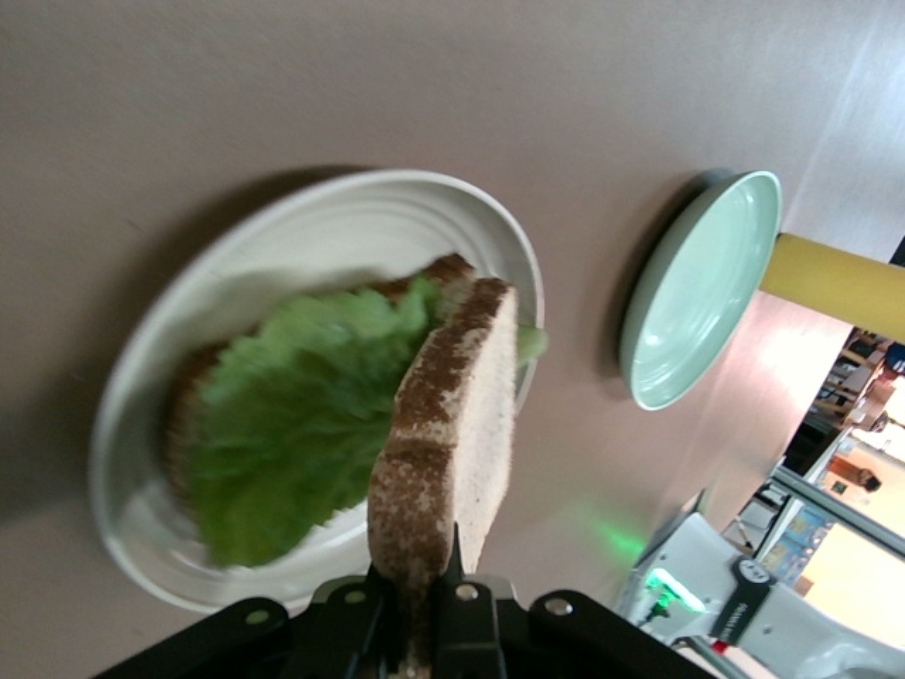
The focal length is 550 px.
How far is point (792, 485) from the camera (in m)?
1.382
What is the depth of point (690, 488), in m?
0.817
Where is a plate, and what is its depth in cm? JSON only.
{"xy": [699, 282], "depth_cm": 45.9}
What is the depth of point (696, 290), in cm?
46.5
